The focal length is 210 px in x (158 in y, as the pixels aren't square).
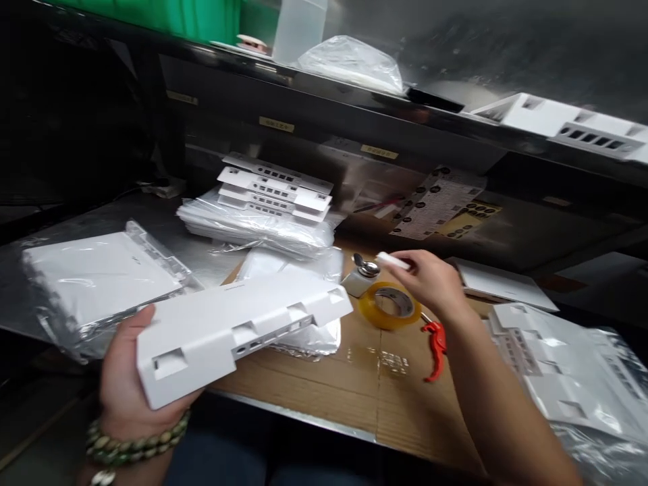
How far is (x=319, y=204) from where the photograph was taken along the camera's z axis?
1.366ft

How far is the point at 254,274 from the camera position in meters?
0.43

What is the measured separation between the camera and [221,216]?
41.4cm

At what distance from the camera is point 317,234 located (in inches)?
17.27

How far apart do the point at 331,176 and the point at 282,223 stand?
0.844 feet

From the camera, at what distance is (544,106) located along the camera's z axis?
0.846 ft

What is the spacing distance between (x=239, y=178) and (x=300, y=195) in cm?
13.1

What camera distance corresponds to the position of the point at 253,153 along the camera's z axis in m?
0.55

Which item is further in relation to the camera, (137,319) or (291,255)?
(291,255)

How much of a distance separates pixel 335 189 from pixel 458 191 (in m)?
0.30

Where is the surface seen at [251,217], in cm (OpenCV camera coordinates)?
(-14.9, -7.0, 42.3)

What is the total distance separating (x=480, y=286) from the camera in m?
0.54

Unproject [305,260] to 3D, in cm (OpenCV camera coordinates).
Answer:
(-4.3, 5.2, 47.6)

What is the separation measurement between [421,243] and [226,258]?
0.52m

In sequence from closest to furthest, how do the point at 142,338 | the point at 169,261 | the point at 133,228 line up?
the point at 142,338
the point at 169,261
the point at 133,228

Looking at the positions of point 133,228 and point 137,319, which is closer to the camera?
point 137,319

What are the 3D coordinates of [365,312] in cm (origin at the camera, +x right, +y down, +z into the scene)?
(8.0, 17.9, 41.7)

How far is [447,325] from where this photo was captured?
275 millimetres

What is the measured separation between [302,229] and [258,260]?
137 mm

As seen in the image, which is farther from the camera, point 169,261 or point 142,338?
point 169,261

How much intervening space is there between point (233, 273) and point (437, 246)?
1.791ft

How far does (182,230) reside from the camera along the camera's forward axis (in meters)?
0.50

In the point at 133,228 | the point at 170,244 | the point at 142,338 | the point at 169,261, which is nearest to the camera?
the point at 142,338
